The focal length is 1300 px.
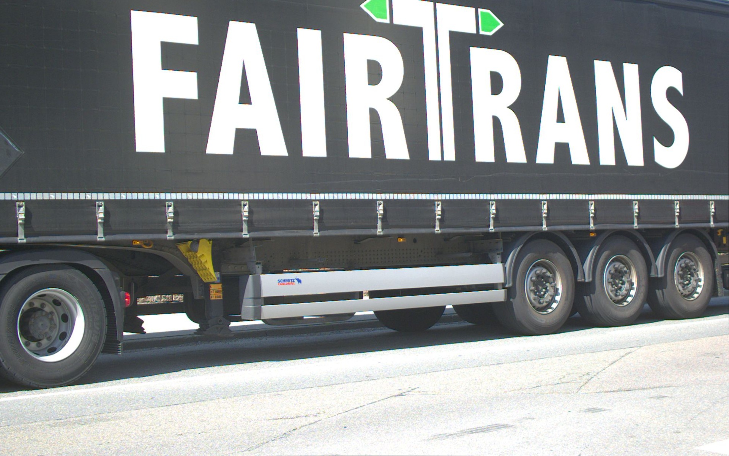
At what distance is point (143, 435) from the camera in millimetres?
8255

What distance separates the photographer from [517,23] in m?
14.0

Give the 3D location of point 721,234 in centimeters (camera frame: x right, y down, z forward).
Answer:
(469, 15, 1698)

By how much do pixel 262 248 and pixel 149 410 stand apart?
128 inches

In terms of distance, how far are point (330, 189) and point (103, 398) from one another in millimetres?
3195

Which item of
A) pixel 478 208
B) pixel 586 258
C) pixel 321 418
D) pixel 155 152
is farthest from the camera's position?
pixel 586 258

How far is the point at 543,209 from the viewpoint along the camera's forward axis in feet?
45.4

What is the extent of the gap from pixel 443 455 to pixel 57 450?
7.63 ft

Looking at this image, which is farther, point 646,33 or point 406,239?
point 646,33

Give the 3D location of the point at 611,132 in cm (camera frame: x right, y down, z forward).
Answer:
(283, -102, 1474)

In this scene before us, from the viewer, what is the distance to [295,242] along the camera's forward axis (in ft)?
41.4

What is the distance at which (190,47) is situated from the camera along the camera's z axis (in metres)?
11.2

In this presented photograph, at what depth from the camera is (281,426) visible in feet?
28.3

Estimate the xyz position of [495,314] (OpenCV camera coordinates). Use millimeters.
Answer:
(1688, 1150, 16495)

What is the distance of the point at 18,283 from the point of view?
33.7 ft

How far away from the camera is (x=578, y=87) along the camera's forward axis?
14.5 m

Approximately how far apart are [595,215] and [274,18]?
459cm

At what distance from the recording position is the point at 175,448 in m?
7.93

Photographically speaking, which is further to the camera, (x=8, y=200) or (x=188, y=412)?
(x=8, y=200)

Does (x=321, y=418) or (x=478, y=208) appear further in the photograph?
(x=478, y=208)

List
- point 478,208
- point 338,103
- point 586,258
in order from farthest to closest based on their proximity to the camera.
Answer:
point 586,258
point 478,208
point 338,103

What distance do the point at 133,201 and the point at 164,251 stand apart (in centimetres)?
91

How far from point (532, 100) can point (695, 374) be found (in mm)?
4247
